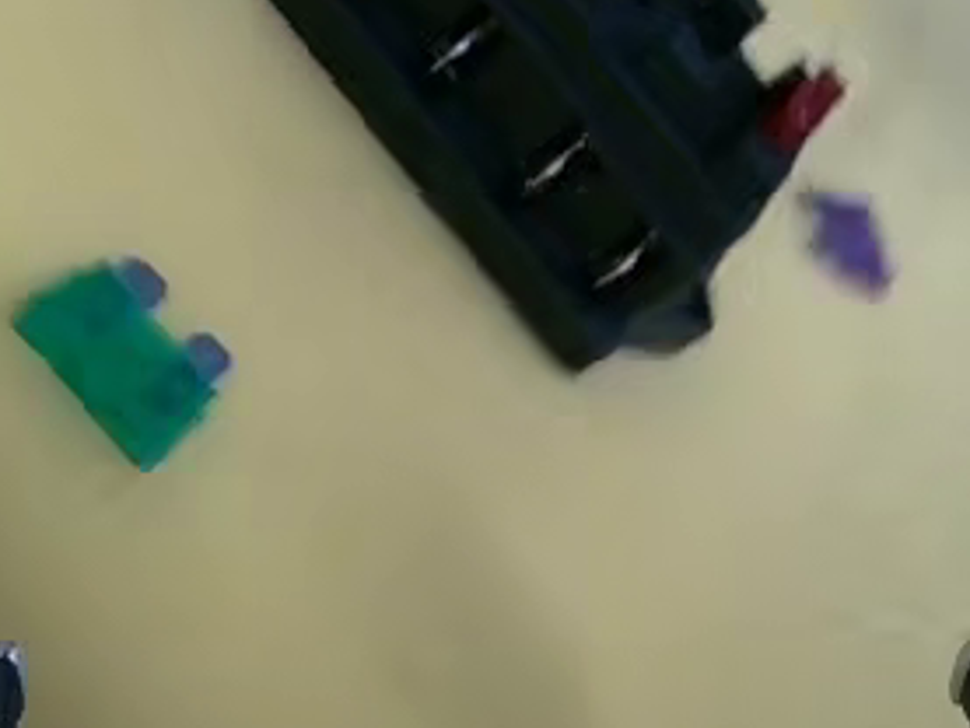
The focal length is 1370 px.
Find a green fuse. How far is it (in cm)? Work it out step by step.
Pixel: (141, 383)
Endpoints: (62, 282), (195, 422)
Span in pixels = √((195 − 62)² + (422 − 282)²) = 193 px
Actual span ≈ 1.8 cm
Depth = focal length × actual span / span in pixels = 1370 × 1.8 / 193 = 12.8 cm
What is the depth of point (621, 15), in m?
0.166
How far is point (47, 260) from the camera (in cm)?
13.2
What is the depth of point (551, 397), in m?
0.178
